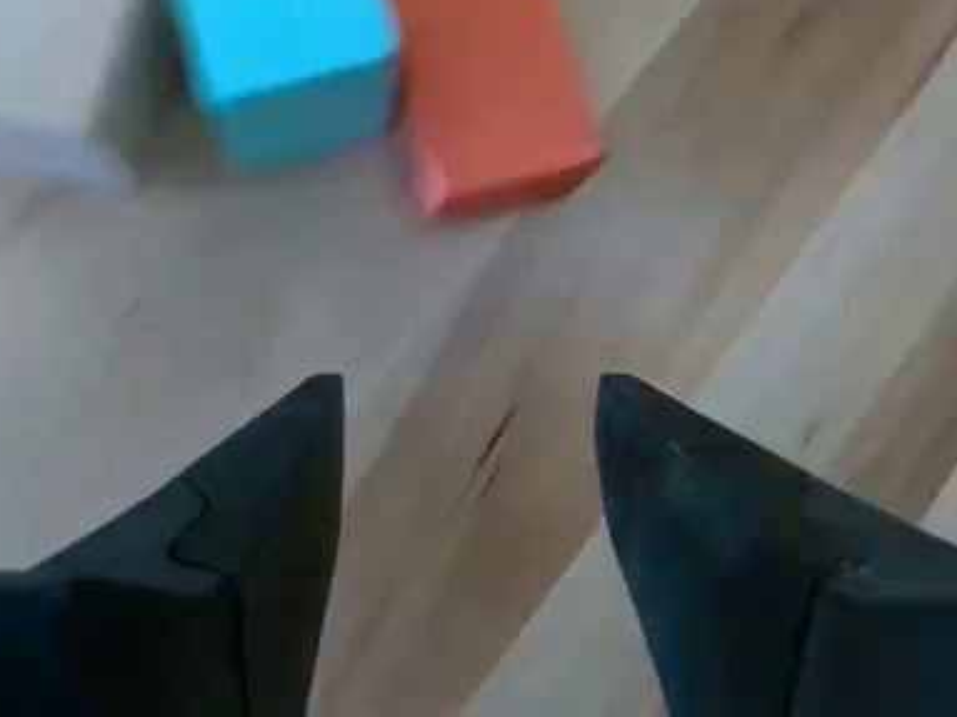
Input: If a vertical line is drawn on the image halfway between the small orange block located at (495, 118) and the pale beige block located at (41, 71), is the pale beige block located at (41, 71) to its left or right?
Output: Left
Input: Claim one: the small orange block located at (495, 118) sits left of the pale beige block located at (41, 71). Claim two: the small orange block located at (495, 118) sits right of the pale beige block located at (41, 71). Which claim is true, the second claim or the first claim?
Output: The second claim
